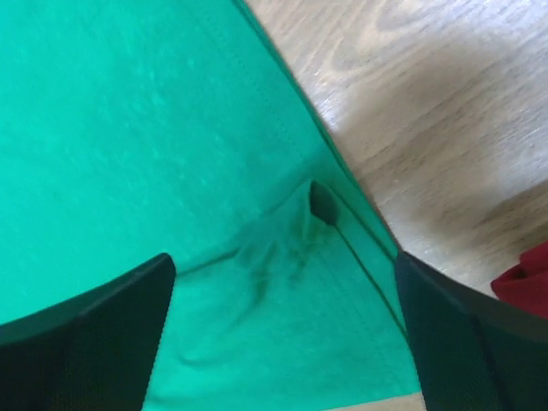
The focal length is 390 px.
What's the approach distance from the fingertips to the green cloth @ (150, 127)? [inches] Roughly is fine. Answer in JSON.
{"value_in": 3}
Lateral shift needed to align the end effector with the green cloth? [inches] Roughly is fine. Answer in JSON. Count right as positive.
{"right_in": -3}
